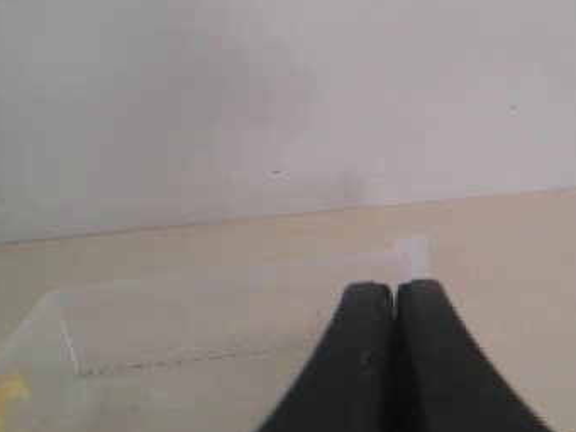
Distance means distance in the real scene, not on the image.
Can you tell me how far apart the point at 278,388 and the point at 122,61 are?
311 mm

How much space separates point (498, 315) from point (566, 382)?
3.06 inches

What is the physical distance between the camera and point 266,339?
0.545 metres

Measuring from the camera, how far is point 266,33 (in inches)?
25.90

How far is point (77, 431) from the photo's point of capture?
0.516m

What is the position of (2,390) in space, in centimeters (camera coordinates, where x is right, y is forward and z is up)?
(-15.3, 49.4, -9.2)

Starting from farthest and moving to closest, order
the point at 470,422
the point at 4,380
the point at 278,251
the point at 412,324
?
1. the point at 278,251
2. the point at 4,380
3. the point at 412,324
4. the point at 470,422

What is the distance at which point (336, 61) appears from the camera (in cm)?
66.2

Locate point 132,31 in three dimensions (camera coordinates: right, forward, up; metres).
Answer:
(-0.124, 0.673, 0.148)

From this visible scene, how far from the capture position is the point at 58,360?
21.54 inches

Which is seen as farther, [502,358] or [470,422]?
[502,358]

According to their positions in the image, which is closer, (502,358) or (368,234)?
(502,358)

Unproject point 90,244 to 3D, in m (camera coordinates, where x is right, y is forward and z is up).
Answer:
(-0.166, 0.745, -0.022)

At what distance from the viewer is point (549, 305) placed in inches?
21.55

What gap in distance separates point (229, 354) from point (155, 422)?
0.210 ft

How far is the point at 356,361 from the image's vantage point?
0.310ft

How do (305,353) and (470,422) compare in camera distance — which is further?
(305,353)

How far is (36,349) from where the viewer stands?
0.524m

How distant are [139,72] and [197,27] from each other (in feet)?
0.208

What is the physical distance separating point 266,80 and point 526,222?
0.784 feet

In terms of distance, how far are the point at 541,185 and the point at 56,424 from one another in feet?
1.351

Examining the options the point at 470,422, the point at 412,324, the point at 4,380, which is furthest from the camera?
the point at 4,380

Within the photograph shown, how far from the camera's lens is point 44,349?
533 mm
